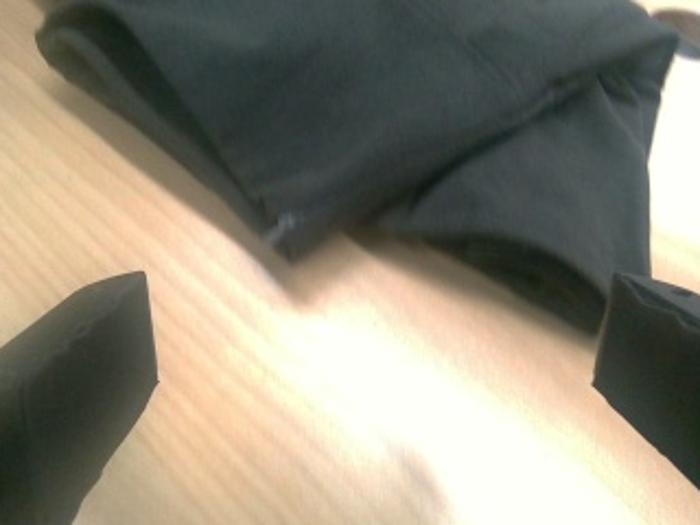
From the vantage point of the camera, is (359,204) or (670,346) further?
(359,204)

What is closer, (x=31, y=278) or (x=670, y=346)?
(x=670, y=346)

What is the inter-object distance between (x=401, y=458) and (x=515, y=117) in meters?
0.143

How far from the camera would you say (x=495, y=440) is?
166 millimetres

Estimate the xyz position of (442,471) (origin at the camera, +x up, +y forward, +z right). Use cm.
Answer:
(-7.0, 16.0, 3.1)

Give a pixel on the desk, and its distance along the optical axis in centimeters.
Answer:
[307, 383], 17.1 centimeters

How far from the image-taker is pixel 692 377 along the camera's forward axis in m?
0.074

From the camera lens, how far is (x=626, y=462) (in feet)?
0.540

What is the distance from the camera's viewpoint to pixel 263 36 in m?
0.195

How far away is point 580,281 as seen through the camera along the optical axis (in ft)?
0.596

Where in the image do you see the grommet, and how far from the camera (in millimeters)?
[692, 33], 293 millimeters

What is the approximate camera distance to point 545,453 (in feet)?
0.539

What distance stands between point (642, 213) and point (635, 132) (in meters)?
0.050

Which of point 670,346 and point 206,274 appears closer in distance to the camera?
point 670,346

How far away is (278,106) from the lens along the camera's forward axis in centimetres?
19.2

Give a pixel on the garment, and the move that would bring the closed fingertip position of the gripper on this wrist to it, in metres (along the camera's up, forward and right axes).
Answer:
(394, 112), offset (0.068, 0.083, 0.014)

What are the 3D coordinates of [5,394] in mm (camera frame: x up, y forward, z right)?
(-17, 57, -43)

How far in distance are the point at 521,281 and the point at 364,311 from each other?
65mm

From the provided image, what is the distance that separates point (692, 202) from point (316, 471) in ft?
0.679

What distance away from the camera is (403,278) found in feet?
0.639
